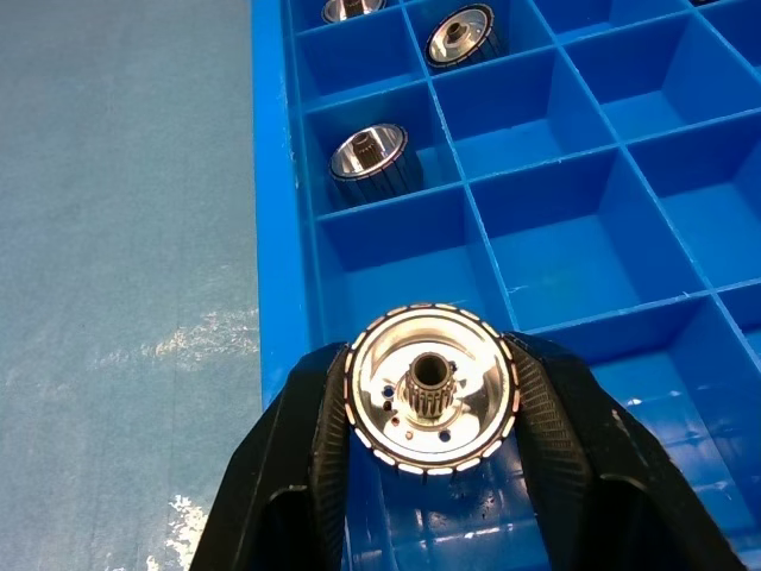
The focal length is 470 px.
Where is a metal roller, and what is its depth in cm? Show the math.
Position in the image: (432, 377)
Endpoints: (431, 305), (431, 476)
Size in pixels = 476 - 305 = 171 px
True size ≈ 3.6 cm
Distance = focal length * true size / size in pixels = 470 * 3.6 / 171 = 9.9 cm
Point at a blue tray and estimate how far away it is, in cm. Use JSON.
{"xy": [585, 213], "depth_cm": 16.3}
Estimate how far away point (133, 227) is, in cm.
22.2
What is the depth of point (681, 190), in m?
0.162
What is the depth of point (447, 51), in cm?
18.5
